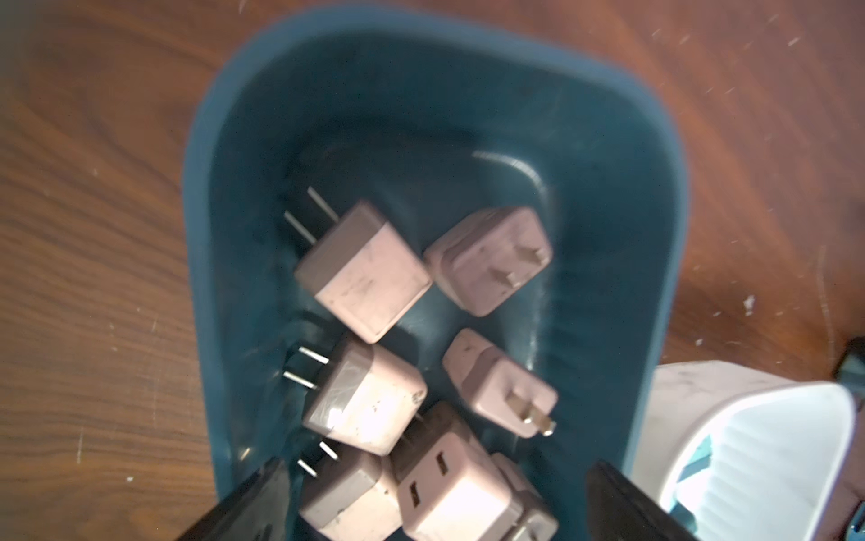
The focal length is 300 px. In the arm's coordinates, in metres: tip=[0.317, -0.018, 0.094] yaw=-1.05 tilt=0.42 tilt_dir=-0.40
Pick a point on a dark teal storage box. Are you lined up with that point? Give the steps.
Dark teal storage box: pixel (437, 117)
Going straight down, the gripper lands at: (399, 377)
Gap right in the image ≈ 0.022 m
Gap up in the image ≈ 0.104 m
Image right, in the arm's axes = (cos(yaw), sin(yaw)) = (cos(-1.05), sin(-1.05)) = (0.498, -0.867)
Image up, in the arm's axes = (-sin(yaw), cos(yaw)) = (0.867, 0.498)
Move = gap right * image right + gap up * image up = 0.022 * (0.498, -0.867) + 0.104 * (0.867, 0.498) = (0.101, 0.033) m
New position = tip + move = (0.317, -0.018) + (0.101, 0.033) = (0.418, 0.015) m
Length of the move = sqrt(0.101^2 + 0.033^2) = 0.106 m
Lined up (within 0.02 m)? 0.106 >= 0.02, so no
